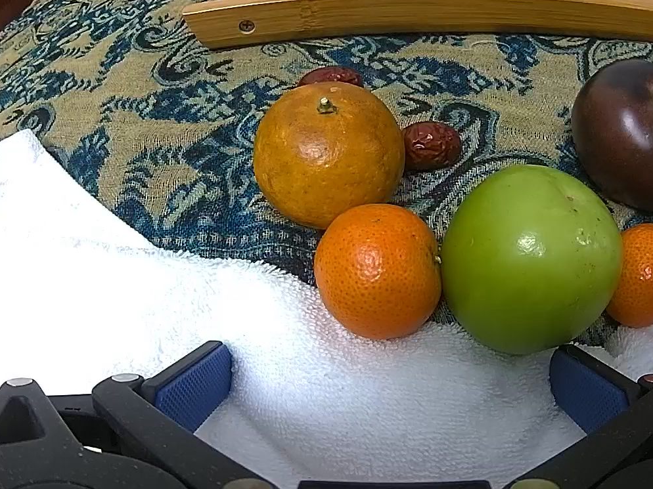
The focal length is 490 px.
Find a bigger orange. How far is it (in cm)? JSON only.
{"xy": [328, 144], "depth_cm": 15.3}
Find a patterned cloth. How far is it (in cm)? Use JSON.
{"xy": [150, 117], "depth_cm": 21.0}
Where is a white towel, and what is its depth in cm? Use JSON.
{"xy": [7, 274], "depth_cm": 15.0}
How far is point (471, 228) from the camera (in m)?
0.14
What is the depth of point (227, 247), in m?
0.17
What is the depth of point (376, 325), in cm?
14.3
